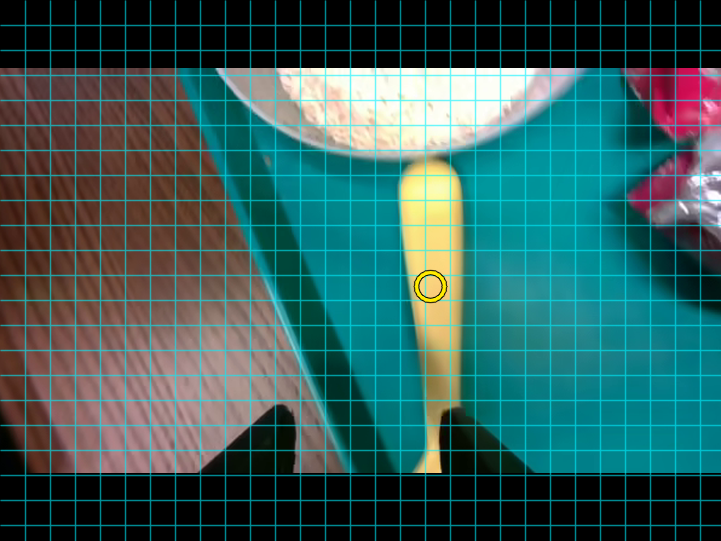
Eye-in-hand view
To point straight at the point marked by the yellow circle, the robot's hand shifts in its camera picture up.
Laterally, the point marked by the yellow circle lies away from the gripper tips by 2cm right.
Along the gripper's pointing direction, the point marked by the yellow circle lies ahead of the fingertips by 6cm.
